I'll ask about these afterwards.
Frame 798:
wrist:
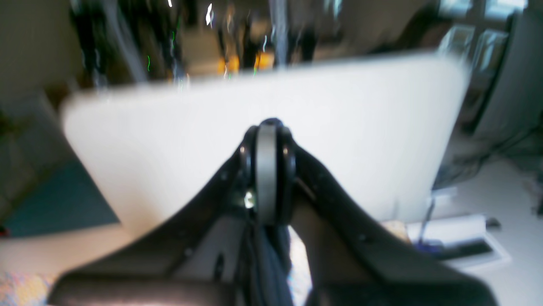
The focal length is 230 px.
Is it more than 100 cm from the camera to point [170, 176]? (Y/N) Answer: N.
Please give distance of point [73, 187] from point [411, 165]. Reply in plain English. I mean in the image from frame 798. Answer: I get 125.2 cm.
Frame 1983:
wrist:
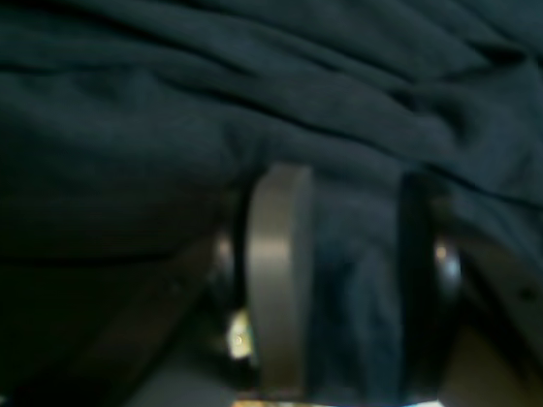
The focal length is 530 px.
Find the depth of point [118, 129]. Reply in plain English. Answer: The depth is 18.7 cm.
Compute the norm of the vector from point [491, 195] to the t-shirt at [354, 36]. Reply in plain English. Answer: Just about 7.5 cm.
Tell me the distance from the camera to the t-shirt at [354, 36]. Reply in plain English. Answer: The camera is 19.3 cm from the t-shirt at [354, 36].
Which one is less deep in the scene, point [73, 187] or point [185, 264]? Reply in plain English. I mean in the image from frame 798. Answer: Point [185, 264] is closest.
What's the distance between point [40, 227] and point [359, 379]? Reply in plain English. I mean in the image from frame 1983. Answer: My estimate is 11.8 cm.
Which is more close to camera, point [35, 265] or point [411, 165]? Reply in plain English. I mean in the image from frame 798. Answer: Point [411, 165] is closer.
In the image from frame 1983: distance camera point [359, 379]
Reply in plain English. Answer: 17.6 cm.
